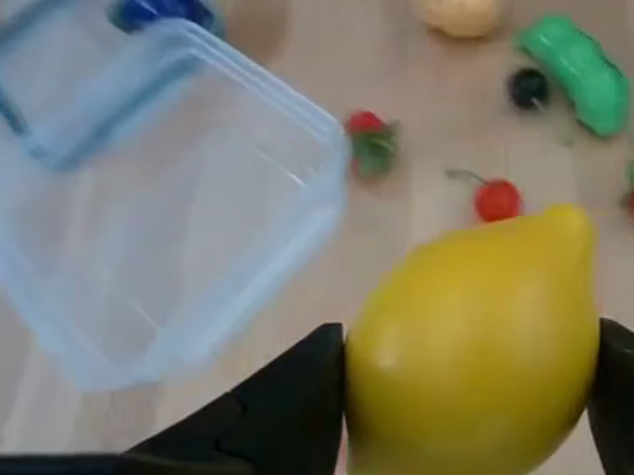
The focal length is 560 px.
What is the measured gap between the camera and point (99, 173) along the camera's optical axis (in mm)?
410

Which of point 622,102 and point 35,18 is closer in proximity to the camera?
point 622,102

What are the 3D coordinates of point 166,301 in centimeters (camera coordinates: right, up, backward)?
(-8.6, -3.8, -34.5)

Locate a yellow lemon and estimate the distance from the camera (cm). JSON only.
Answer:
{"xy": [470, 354], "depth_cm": 7.9}

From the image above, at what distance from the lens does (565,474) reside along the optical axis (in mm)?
233

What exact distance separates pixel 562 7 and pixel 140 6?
290mm

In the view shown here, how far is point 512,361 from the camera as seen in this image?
3.10 inches

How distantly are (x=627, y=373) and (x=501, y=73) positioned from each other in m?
0.30

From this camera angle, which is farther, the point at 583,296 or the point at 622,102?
the point at 622,102

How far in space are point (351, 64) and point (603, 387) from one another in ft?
1.09

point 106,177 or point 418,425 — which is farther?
point 106,177

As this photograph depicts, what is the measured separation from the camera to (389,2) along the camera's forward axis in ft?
1.31

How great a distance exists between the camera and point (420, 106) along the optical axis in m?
0.35

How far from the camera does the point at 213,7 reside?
45.0 cm

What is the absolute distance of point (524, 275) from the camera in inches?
3.31

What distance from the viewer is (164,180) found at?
0.39 meters

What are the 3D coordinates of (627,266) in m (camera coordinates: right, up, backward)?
(0.158, -0.015, -0.263)

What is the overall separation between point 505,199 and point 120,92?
0.27m
